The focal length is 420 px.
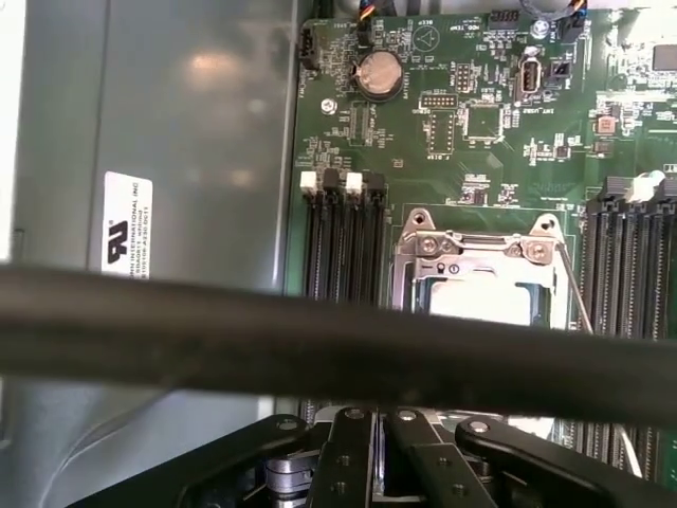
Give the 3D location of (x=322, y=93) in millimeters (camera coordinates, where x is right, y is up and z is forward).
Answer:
(-8, 80, 202)

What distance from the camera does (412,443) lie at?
0.098m

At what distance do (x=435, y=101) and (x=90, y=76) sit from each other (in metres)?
0.150

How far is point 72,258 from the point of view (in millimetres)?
80

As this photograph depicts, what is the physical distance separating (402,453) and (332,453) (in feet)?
0.055

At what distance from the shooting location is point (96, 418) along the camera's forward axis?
0.342ft

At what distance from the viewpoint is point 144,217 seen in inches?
3.95

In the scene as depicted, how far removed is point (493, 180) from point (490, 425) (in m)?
0.116

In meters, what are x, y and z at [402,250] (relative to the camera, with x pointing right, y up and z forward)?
(0.029, 0.004, 0.190)

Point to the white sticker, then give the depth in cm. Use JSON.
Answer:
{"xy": [128, 224], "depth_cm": 9.5}

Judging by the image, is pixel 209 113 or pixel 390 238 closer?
pixel 209 113

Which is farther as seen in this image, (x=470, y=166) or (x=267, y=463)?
(x=470, y=166)

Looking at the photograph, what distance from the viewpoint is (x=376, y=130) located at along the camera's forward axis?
19.7 cm

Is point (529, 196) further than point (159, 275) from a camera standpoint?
Yes

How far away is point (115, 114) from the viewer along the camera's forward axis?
0.088 m

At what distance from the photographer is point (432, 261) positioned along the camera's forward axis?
0.604ft

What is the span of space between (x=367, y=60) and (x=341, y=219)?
7.5cm

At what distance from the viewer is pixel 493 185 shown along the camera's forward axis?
187mm
